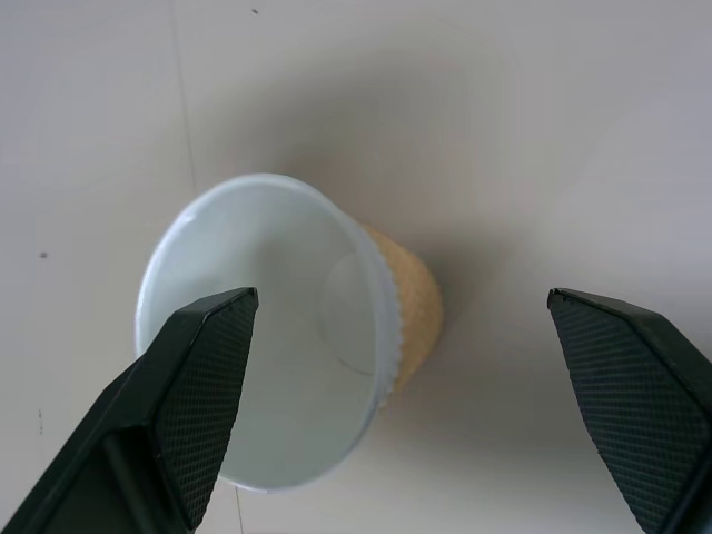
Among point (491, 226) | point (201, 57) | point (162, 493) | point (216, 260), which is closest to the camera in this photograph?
point (162, 493)

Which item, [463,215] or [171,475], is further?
[463,215]

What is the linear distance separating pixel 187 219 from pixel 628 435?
0.364ft

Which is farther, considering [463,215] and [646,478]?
[463,215]

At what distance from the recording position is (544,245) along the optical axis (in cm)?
15.7

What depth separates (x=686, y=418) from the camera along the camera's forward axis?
0.06 meters

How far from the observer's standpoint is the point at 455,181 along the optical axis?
0.17 m

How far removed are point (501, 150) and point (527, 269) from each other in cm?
4.5

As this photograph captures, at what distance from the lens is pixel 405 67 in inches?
7.05

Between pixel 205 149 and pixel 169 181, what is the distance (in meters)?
0.03

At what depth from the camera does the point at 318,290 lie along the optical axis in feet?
0.57

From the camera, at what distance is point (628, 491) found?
0.248 feet

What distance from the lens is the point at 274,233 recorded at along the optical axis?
136 millimetres

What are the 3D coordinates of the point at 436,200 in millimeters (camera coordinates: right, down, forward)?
(32, -27, 174)

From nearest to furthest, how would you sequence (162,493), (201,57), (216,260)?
(162,493) < (216,260) < (201,57)

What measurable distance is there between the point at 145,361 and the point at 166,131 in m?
0.21

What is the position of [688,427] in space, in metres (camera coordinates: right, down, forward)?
(0.047, 0.023, 0.061)

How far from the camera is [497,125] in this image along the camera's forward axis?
0.16 metres

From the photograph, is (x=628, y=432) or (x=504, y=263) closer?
(x=628, y=432)

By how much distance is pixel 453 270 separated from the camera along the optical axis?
0.17 metres

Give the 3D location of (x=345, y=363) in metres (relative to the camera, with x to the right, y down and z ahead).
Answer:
(-0.004, 0.036, 0.169)

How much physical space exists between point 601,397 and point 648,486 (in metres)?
0.02
